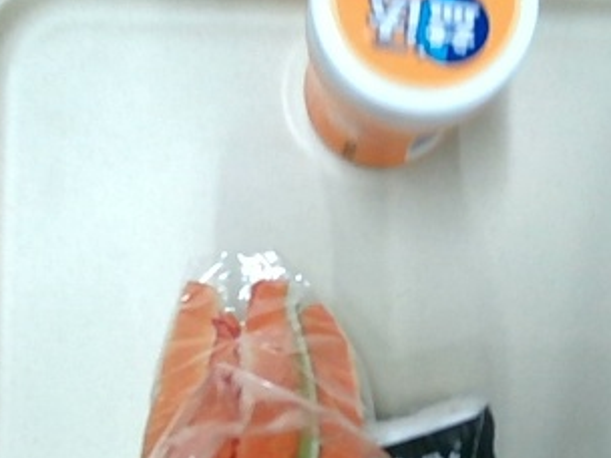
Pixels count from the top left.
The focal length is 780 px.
(1) please estimate depth for the spot at pixel x=366, y=219
(Unit: metres) Number only.
Solution: 0.260
(2) Where in the image can you see the cream-beige tray?
Solution: x=93, y=117
(3) How far into the scene is the spot at pixel x=435, y=213, counting from the camera? (Unit: metres) Number only.
Solution: 0.261
(4) How far does the orange-lidded cup at x=419, y=17 lie from the point of view of this shot? (Unit: metres) Number only.
Solution: 0.183
